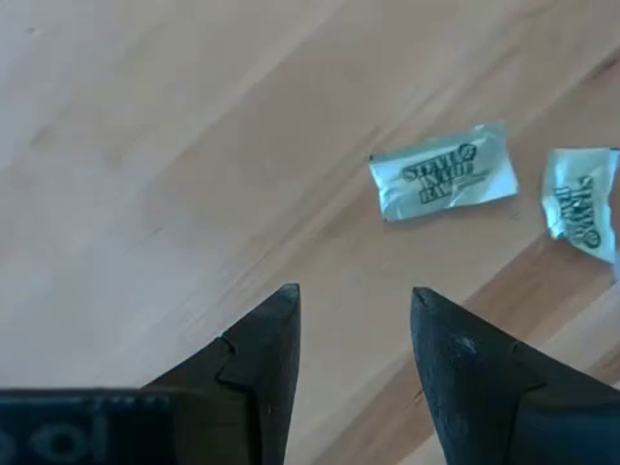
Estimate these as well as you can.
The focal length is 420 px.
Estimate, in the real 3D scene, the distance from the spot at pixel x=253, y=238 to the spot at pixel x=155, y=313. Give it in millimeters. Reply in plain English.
The spot at pixel x=253, y=238 and the spot at pixel x=155, y=313 sit about 55 mm from each other.
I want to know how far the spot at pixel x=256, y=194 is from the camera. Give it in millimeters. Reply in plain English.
Along the camera's viewing axis, the spot at pixel x=256, y=194 is 180 mm out.
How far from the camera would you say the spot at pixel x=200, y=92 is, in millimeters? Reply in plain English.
The spot at pixel x=200, y=92 sits 173 mm from the camera.
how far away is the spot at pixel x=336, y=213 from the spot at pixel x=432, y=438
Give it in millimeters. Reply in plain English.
The straight-line distance between the spot at pixel x=432, y=438 and the spot at pixel x=336, y=213 is 121 mm.
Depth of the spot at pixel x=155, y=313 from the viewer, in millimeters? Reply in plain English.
The distance between the camera and the spot at pixel x=155, y=313 comes out to 187 mm.
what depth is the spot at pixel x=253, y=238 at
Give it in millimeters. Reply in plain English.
From where the picture was taken, the spot at pixel x=253, y=238 is about 183 mm away.
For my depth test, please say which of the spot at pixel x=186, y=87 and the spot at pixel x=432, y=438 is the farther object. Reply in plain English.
Measured from the camera, the farther of the spot at pixel x=186, y=87 and the spot at pixel x=432, y=438 is the spot at pixel x=432, y=438.
